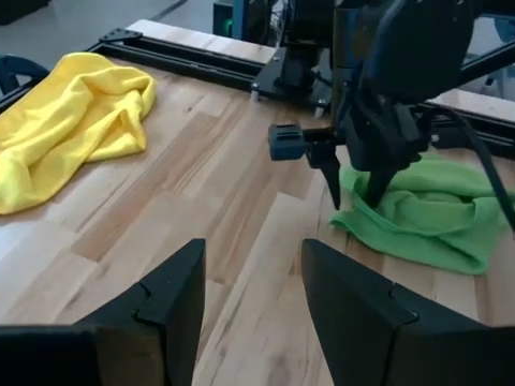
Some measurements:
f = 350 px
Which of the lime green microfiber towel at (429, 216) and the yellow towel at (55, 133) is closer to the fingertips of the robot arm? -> Go with the lime green microfiber towel.
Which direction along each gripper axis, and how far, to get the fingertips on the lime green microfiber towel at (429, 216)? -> It's 20.8 cm right, 9.3 cm down and 25.0 cm forward in the gripper's frame.
